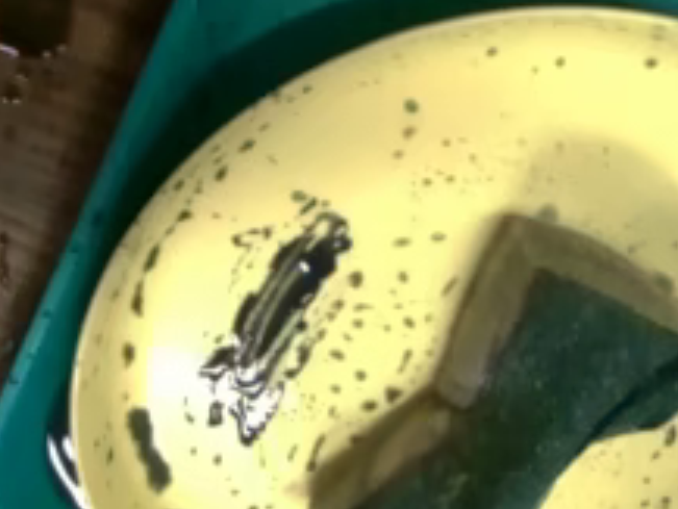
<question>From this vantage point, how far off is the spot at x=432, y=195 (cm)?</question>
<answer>About 21.5 cm</answer>
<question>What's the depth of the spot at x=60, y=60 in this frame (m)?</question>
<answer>About 0.197 m</answer>
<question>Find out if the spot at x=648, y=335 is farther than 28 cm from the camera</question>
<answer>No</answer>
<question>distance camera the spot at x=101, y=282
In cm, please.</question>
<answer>About 19.4 cm</answer>
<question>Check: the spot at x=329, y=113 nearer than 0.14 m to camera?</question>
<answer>No</answer>
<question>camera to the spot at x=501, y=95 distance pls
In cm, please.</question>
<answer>About 20.6 cm</answer>
